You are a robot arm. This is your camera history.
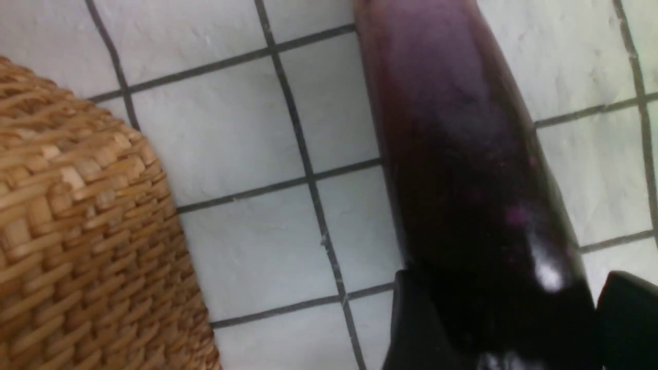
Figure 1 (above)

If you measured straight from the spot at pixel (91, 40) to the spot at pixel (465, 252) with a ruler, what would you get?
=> 12.9 centimetres
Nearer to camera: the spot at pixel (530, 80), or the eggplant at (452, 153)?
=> the eggplant at (452, 153)
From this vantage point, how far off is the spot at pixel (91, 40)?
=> 14.7 centimetres
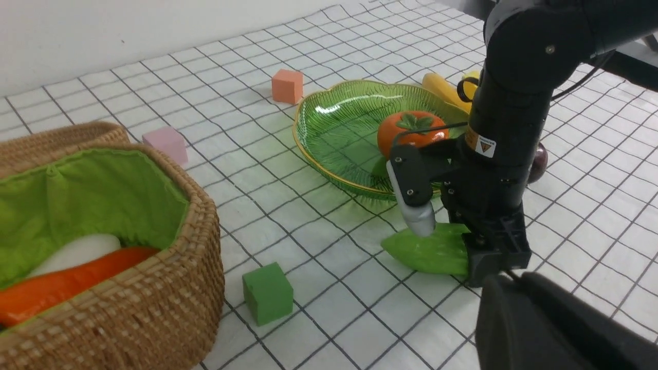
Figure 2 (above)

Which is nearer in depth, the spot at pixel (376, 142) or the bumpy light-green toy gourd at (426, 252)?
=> the bumpy light-green toy gourd at (426, 252)
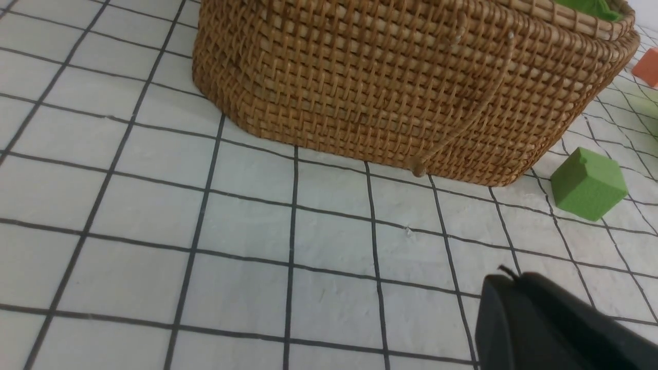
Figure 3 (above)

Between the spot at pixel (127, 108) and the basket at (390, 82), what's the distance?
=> 15.5 centimetres
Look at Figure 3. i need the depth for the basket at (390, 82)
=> 25.0 centimetres
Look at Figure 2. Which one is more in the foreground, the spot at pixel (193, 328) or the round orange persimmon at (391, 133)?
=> the spot at pixel (193, 328)
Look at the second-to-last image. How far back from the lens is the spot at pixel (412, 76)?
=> 83.8 centimetres
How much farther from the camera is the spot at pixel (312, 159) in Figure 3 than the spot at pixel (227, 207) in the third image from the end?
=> 14.6 centimetres
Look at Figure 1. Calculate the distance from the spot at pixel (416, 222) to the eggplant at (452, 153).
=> 1.8 centimetres
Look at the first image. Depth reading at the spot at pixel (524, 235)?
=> 10.2 centimetres
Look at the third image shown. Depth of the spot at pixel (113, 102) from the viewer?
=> 27.6 centimetres
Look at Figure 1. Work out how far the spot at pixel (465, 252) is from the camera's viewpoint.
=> 10.6 centimetres
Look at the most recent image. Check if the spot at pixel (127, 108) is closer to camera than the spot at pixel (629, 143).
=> yes
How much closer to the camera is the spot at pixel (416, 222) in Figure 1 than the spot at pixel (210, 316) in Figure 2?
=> 26.1 centimetres
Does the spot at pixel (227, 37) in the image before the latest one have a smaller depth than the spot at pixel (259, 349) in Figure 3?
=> no
